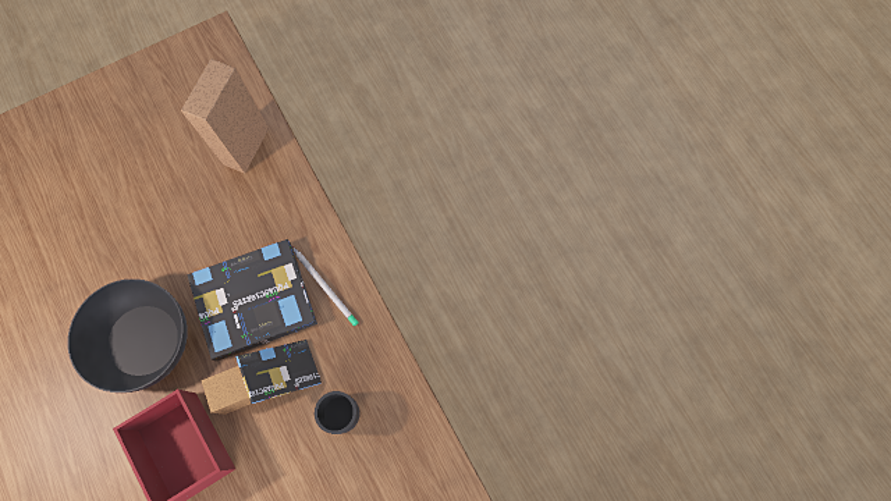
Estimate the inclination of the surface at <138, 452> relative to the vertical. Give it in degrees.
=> 0
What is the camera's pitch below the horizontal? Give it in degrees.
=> 74
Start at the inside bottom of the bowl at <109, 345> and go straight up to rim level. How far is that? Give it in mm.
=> 54
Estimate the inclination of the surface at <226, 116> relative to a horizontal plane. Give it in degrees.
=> 90
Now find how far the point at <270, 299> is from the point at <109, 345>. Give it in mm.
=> 232
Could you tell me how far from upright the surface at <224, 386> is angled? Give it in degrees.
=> 90
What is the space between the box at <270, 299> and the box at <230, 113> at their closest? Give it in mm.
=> 128
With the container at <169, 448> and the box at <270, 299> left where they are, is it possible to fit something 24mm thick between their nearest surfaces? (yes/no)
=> Yes
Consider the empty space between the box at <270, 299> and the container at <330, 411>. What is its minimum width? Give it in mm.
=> 101
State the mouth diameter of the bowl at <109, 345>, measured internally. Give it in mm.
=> 147
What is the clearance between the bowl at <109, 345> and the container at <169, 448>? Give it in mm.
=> 28
